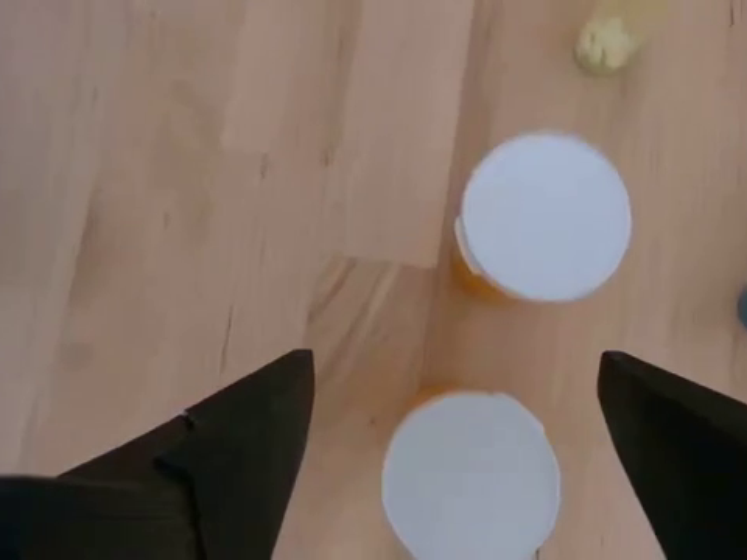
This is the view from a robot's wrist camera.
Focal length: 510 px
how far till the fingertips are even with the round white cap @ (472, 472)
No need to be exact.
0.01 metres
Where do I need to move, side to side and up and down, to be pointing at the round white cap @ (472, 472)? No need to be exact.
0.00 metres to the right, 0.04 metres down
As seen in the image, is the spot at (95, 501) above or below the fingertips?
below
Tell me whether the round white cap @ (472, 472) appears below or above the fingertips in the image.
below
